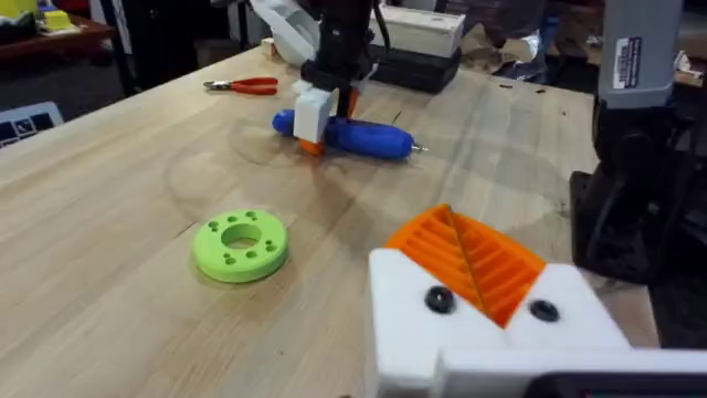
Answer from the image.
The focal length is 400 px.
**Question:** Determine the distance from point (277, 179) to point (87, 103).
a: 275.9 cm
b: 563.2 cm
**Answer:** a

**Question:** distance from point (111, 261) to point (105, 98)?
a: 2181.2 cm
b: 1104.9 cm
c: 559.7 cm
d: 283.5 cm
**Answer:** d

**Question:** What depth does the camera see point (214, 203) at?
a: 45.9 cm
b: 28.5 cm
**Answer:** a

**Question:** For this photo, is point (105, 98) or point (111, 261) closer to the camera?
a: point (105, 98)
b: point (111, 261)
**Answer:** b

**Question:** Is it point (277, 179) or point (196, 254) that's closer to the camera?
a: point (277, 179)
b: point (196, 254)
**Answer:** b

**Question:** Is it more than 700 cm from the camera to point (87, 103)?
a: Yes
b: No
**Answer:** b

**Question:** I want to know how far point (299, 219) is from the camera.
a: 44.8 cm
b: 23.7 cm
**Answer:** a

